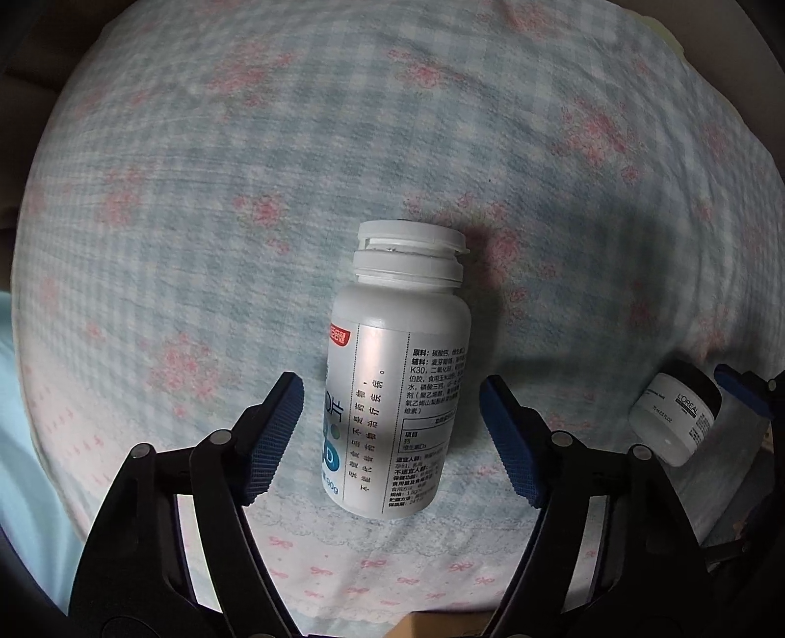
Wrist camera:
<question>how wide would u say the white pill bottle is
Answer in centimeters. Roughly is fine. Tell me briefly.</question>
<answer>4 centimeters</answer>
